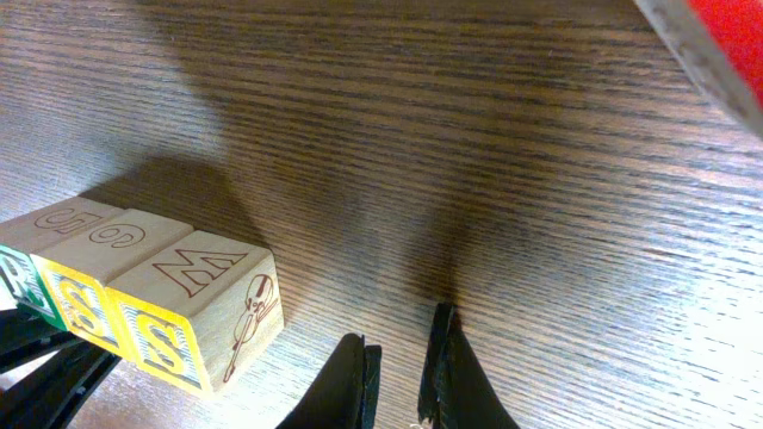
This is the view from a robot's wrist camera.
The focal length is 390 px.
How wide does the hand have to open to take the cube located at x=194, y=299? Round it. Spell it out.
four centimetres
